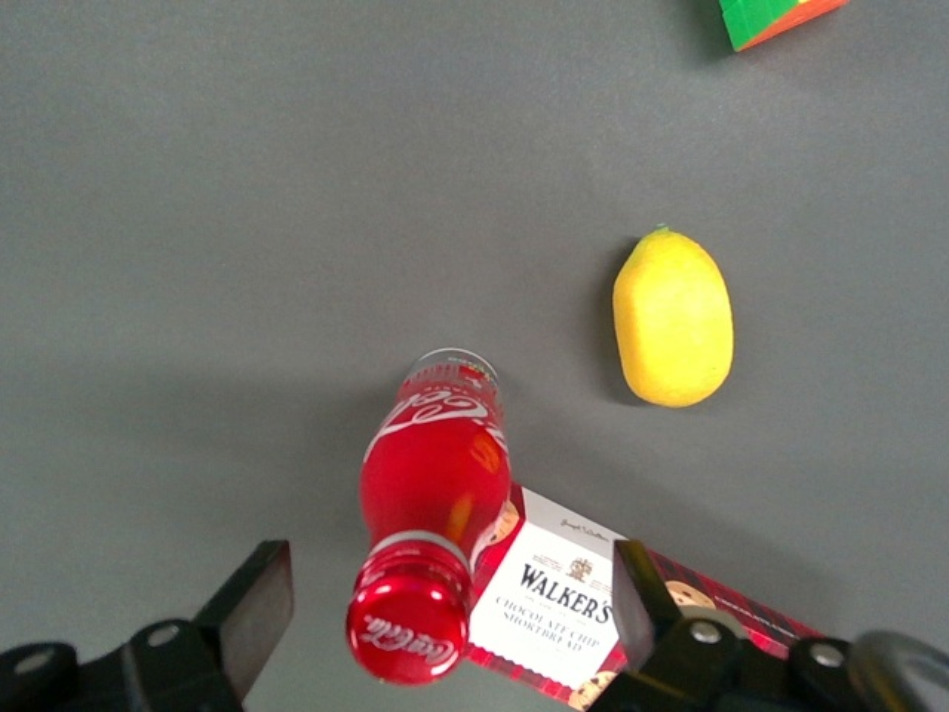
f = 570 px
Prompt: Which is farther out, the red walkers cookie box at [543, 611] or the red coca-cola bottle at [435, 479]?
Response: red walkers cookie box

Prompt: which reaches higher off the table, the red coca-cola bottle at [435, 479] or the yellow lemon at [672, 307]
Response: red coca-cola bottle

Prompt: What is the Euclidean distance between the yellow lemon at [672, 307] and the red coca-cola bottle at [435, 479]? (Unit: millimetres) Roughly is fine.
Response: 139

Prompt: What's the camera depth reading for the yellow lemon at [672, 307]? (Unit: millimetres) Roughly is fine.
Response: 249

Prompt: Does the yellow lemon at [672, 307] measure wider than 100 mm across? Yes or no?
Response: no

